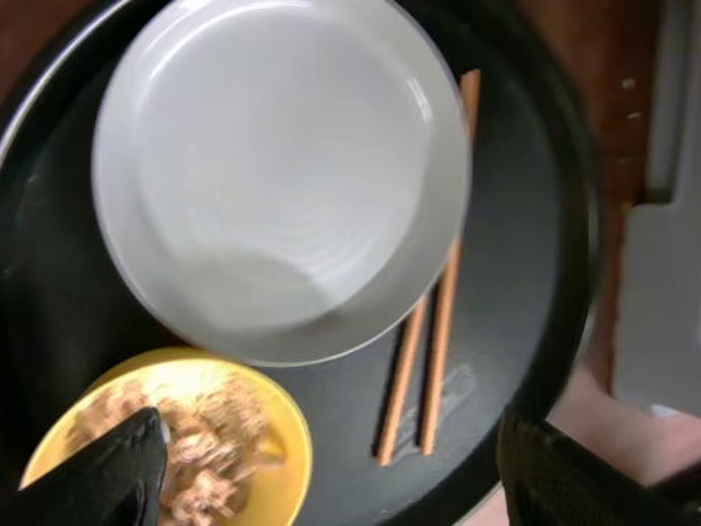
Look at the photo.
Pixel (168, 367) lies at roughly 0.203 m from the camera.
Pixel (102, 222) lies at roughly 0.193 m from the camera.
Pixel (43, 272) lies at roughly 0.204 m from the camera.
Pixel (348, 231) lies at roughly 0.263 m from the camera.
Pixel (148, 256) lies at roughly 0.215 m from the camera.
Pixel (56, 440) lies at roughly 0.186 m from the camera.
